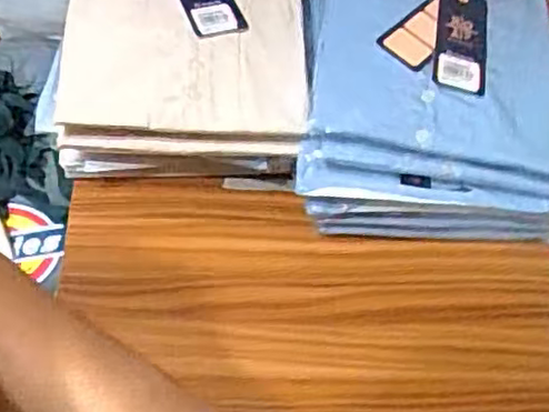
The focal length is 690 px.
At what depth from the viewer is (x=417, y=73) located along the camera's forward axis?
55.8cm

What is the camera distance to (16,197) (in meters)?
0.92

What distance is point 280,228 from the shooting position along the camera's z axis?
0.63 meters

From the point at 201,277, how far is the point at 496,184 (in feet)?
0.84

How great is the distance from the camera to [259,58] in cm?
59.1

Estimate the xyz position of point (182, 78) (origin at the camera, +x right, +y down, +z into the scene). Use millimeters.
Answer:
(-76, -106, 569)

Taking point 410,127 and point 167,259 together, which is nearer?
point 410,127

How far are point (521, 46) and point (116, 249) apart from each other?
1.279 feet

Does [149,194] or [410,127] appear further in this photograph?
[149,194]

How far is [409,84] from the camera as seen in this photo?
1.808 feet

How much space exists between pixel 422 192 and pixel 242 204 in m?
0.16

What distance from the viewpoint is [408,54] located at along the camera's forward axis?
1.854 feet

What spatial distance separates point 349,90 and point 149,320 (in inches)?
9.81

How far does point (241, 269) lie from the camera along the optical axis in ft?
1.99

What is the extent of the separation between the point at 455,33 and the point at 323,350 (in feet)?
0.94

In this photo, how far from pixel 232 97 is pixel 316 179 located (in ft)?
0.32

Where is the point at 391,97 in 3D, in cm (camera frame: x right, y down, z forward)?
(9.2, -8.5, 54.4)

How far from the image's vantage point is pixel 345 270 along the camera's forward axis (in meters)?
0.61

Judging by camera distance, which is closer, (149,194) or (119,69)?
(119,69)

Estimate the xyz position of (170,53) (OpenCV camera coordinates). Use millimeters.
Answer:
(-87, -128, 575)

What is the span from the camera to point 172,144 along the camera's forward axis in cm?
57.7
